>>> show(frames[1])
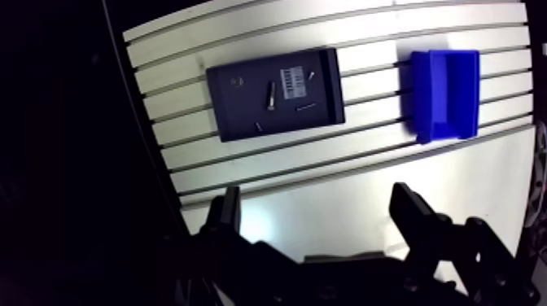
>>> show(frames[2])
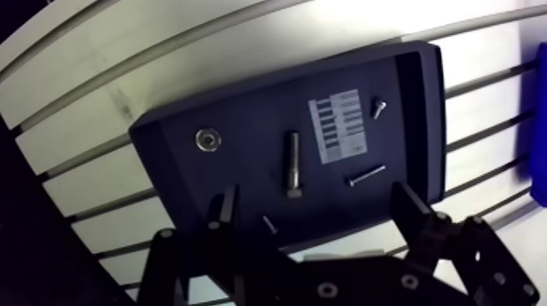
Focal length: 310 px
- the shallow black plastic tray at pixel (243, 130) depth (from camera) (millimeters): 217
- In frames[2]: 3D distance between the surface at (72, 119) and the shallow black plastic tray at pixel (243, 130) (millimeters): 139
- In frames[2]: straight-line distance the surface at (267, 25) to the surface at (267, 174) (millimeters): 107
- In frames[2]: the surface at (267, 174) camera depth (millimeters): 233
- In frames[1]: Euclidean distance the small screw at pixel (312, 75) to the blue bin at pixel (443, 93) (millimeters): 256
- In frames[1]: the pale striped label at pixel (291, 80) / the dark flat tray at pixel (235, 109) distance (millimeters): 105
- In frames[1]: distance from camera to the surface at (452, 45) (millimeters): 469
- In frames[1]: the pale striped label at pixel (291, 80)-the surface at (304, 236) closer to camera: pale striped label at pixel (291, 80)
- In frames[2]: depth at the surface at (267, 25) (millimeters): 192
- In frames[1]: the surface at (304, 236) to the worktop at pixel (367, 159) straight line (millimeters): 196
